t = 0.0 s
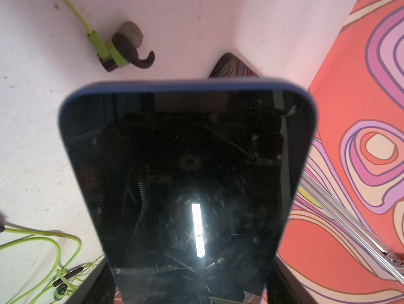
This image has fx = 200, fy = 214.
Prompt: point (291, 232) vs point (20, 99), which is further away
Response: point (291, 232)

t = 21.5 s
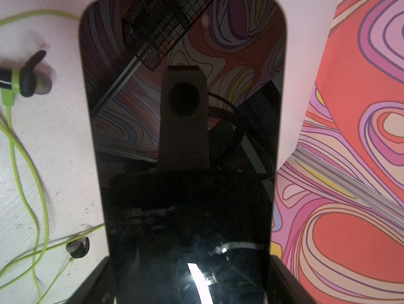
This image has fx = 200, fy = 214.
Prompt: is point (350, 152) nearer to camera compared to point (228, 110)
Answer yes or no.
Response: no

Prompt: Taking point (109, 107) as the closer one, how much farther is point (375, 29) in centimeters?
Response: about 31.1 centimetres

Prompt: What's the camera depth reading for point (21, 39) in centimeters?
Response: about 10.0 centimetres

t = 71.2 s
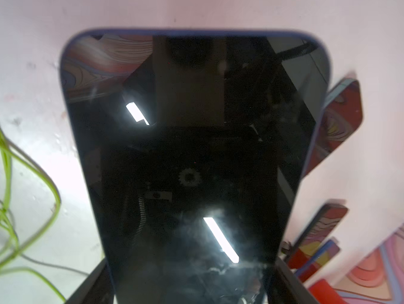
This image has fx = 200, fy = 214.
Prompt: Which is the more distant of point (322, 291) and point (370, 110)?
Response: point (322, 291)

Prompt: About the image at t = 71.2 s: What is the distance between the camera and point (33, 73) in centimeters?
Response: about 10.2 centimetres

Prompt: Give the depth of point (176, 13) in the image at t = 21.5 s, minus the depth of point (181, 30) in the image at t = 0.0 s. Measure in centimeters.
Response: -6.0 centimetres

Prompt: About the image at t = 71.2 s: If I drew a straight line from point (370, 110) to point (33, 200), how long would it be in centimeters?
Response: about 36.3 centimetres

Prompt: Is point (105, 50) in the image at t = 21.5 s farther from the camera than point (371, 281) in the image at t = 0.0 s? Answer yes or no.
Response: no

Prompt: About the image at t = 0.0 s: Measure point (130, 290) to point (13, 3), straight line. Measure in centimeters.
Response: about 11.4 centimetres

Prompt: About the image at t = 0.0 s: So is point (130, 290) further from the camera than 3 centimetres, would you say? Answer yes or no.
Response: yes

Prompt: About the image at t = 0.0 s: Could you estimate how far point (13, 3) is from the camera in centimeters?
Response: about 6.8 centimetres

